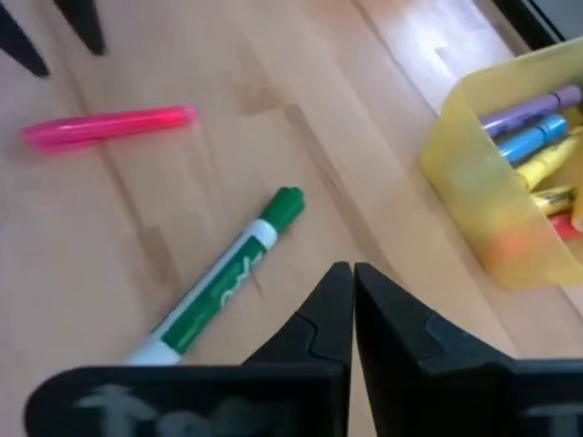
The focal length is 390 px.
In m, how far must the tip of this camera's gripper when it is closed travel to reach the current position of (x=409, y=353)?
0.047

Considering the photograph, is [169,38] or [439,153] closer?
[439,153]

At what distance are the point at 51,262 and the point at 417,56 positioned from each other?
276mm

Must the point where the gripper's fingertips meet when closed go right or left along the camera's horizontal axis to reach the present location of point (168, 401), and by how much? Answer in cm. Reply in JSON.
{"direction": "left", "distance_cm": 3.0}

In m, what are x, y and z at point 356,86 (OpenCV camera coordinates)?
(0.046, -0.092, 0.274)

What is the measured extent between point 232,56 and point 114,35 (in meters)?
0.073

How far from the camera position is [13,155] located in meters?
0.215

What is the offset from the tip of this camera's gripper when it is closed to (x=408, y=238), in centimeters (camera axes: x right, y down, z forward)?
(5.2, -0.6, 12.8)

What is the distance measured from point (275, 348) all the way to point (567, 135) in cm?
31.1

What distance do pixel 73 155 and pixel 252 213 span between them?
0.099 metres

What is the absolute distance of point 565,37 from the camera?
321mm

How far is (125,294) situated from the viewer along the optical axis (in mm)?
198

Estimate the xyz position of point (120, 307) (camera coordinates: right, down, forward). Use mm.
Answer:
(-81, 42, 195)

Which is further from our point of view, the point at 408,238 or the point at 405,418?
the point at 408,238

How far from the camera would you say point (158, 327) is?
0.185 meters

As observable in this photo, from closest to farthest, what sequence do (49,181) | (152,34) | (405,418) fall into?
(405,418) < (49,181) < (152,34)

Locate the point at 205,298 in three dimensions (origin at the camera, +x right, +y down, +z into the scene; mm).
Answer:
(-40, 37, 189)

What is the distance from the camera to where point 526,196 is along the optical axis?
184 millimetres

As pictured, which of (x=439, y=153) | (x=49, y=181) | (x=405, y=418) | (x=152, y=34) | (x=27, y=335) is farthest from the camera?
(x=152, y=34)

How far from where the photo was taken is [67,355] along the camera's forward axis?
184 millimetres

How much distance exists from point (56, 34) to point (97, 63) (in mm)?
32

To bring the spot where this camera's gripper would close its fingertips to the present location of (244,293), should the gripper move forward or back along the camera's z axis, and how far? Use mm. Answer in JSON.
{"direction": "forward", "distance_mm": 99}

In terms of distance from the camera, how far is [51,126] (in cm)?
21.4

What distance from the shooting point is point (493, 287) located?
0.233 metres

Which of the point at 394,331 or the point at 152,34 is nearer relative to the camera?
the point at 394,331

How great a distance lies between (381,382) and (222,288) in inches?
4.91

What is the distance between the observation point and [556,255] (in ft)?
0.596
